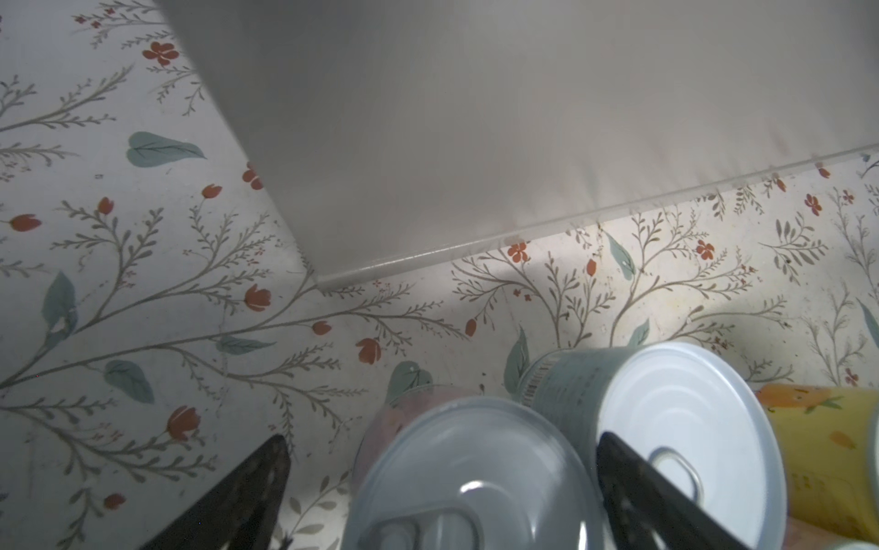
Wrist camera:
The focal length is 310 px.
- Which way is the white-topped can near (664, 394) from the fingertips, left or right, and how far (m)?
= 0.078 to the right
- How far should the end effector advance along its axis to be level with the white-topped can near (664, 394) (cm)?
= 1.5
